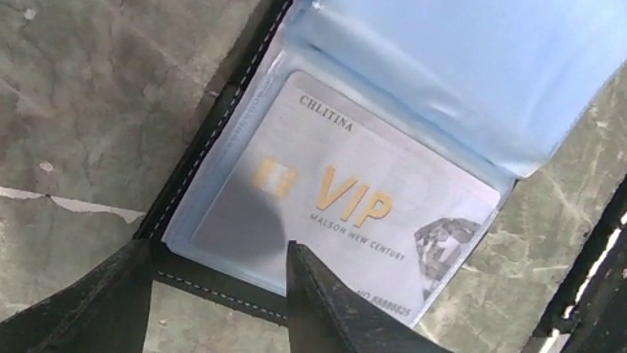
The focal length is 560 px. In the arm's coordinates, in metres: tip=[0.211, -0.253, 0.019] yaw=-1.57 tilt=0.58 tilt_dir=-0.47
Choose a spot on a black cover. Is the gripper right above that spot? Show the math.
Black cover: pixel (183, 274)
Where the gripper would land: (212, 242)
Gap right in the picture ~ -0.008 m
Gap up in the picture ~ -0.010 m
Picture right, in the arm's axes = (cos(yaw), sin(yaw)) = (cos(-1.57), sin(-1.57)) = (0.001, -1.000)
Picture up, in the arm's axes = (-sin(yaw), cos(yaw)) = (1.000, 0.001)
Move = gap right * picture right + gap up * picture up = -0.008 * (0.001, -1.000) + (-0.010) * (1.000, 0.001) = (-0.010, 0.008) m
New position = tip + move = (0.211, -0.253) + (-0.010, 0.008) = (0.201, -0.245) m
Distance to move = sqrt((-0.010)**2 + 0.008**2) = 0.013 m
Lined up (within 0.02 m)? 0.013 < 0.02, so yes
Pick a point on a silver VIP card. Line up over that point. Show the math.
Silver VIP card: pixel (340, 187)
Where the gripper would land: (212, 242)
Gap right in the picture ~ 0.035 m
Gap up in the picture ~ 0.015 m
Picture right, in the arm's axes = (cos(yaw), sin(yaw)) = (cos(-1.57), sin(-1.57)) = (0.001, -1.000)
Picture up, in the arm's axes = (-sin(yaw), cos(yaw)) = (1.000, 0.001)
Move = gap right * picture right + gap up * picture up = 0.035 * (0.001, -1.000) + 0.015 * (1.000, 0.001) = (0.015, -0.035) m
New position = tip + move = (0.211, -0.253) + (0.015, -0.035) = (0.226, -0.288) m
Distance to move = sqrt(0.015**2 + (-0.035)**2) = 0.038 m
Lined up before the move (within 0.02 m)? 0.038 >= 0.02, so no
